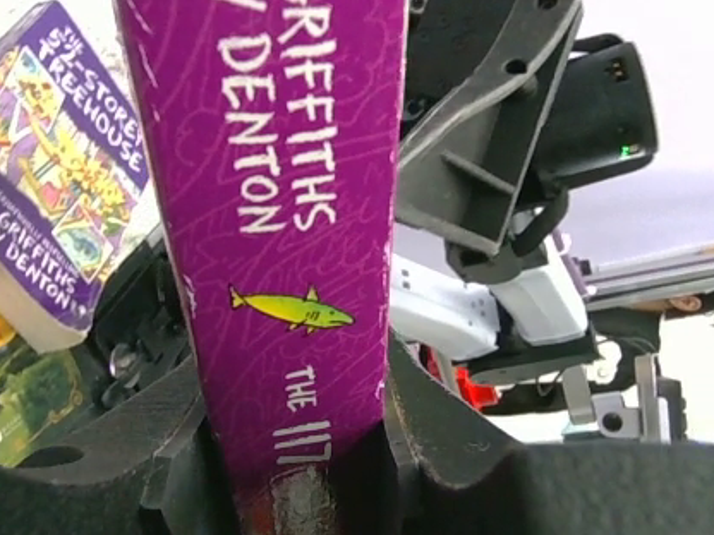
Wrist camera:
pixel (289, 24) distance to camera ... 5.8 centimeters
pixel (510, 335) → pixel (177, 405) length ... 52.7 centimeters
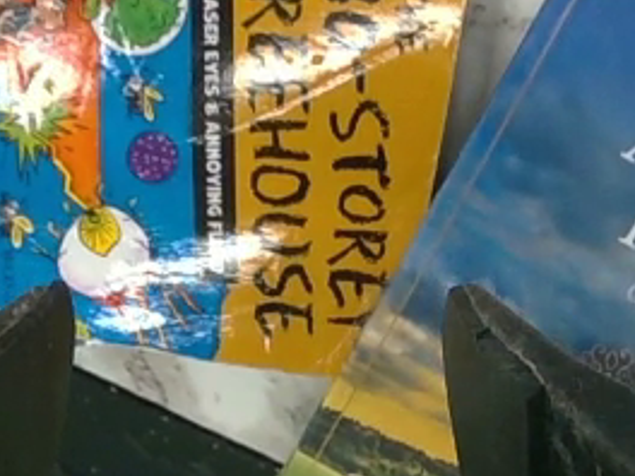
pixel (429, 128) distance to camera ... 25.2 centimeters
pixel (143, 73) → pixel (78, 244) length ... 5.1 centimeters
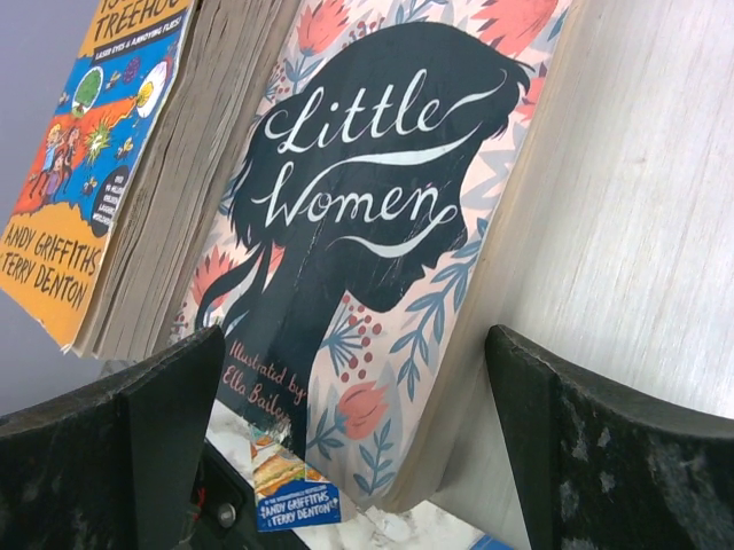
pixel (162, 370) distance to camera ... 10.6 centimeters
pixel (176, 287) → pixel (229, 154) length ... 6.2 centimeters
